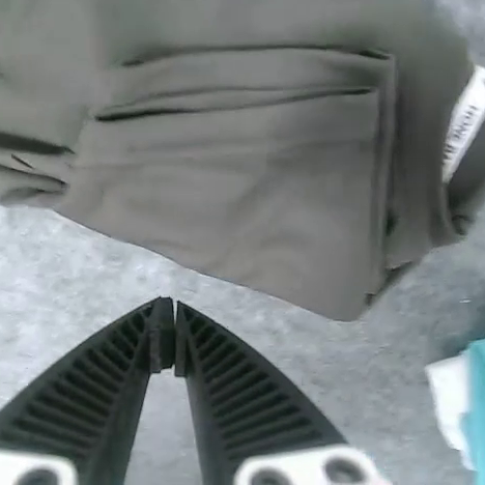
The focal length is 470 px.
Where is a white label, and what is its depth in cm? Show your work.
Location: (468, 116)
Opposite edges: (451, 119), (476, 132)
Size in pixels = sqrt((476 - 451)**2 + (132 - 119)**2) = 28 px
Real size ~ 1.2 cm
Depth = focal length * real size / size in pixels = 470 * 1.2 / 28 = 20.1 cm
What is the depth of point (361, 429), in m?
0.259
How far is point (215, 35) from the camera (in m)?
0.184
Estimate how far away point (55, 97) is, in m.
0.192
